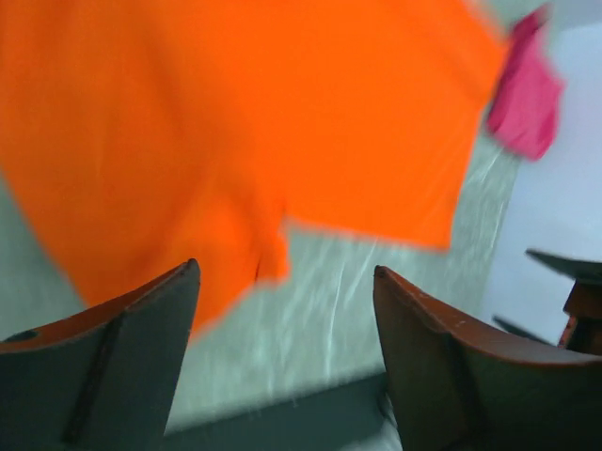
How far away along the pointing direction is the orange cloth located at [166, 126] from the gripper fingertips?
0.12 metres more.
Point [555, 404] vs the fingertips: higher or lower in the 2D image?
Point [555, 404] is lower in the 2D image.
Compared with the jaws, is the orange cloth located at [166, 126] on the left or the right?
Left, judging by the image.
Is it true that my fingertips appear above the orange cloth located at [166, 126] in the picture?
No.
